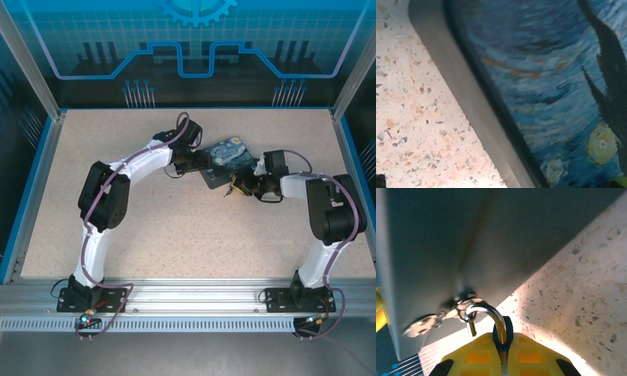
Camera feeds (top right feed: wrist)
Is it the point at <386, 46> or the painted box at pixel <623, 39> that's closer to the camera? The painted box at pixel <623, 39>.
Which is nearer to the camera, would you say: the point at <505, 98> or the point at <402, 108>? The point at <505, 98>.
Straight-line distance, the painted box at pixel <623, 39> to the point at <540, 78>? Approximately 1.0 inches.
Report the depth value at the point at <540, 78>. Approximately 3.0 inches.
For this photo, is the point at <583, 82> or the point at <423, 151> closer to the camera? The point at <583, 82>.
